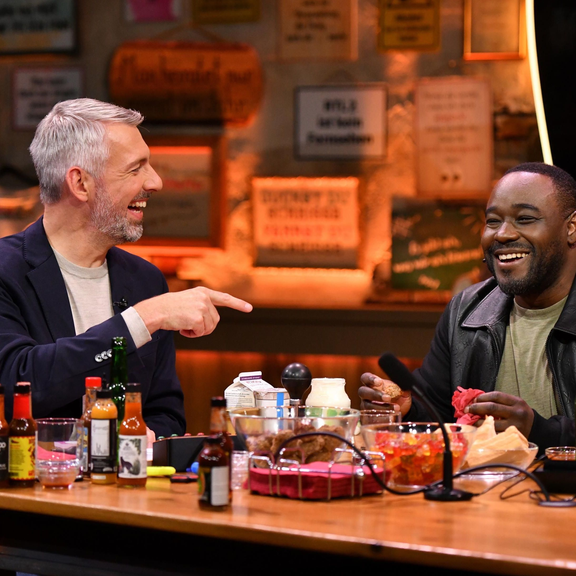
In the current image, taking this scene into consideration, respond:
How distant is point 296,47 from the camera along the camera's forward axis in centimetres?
952

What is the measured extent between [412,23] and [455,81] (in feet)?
1.16

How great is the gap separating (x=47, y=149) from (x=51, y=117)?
9 centimetres

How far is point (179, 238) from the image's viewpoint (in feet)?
32.6

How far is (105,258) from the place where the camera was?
5.69 meters

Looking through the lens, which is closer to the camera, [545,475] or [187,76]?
[545,475]

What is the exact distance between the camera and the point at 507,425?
4.23 meters

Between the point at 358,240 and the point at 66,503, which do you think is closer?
the point at 66,503

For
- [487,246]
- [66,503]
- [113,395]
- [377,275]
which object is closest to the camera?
[66,503]

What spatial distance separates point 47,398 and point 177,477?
825 mm

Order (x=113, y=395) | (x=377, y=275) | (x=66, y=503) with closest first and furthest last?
(x=66, y=503)
(x=113, y=395)
(x=377, y=275)

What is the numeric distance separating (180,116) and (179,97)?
0.32 ft

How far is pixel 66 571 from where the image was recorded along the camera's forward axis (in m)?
3.47

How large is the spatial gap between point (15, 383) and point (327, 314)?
4.85 metres

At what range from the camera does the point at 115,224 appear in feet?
17.9

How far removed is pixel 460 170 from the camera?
29.7 ft

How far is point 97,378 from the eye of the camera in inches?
152

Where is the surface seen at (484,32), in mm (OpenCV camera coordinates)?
(909, -1178, 8905)

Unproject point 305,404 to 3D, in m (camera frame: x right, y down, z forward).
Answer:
(0.04, 0.29, 4.77)

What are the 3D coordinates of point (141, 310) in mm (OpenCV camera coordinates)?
(-346, 53, 4550)

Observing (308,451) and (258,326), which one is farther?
(258,326)

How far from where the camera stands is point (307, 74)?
9.51 metres

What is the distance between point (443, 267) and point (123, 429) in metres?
5.58
